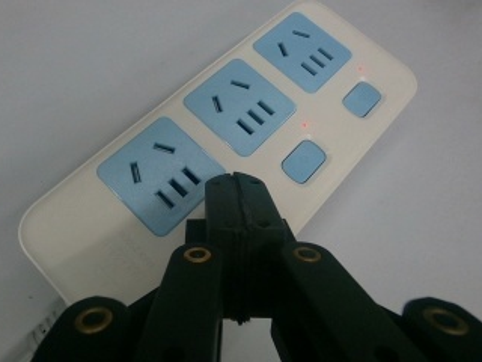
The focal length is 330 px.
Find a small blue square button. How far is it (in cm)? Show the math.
Pixel: (362, 98)
Opposite edges: (352, 89), (371, 108)
Apparent size = sqrt((371 - 352)^2 + (108 - 89)^2) = 27 px
Real size ≈ 1.1 cm
Distance from the camera = focal length * real size / apparent size = 330 * 1.1 / 27 = 13.4 cm
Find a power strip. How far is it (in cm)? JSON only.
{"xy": [282, 113], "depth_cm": 12.9}
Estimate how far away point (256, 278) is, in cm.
8.0
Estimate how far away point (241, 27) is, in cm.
18.3
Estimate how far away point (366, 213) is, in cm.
15.2
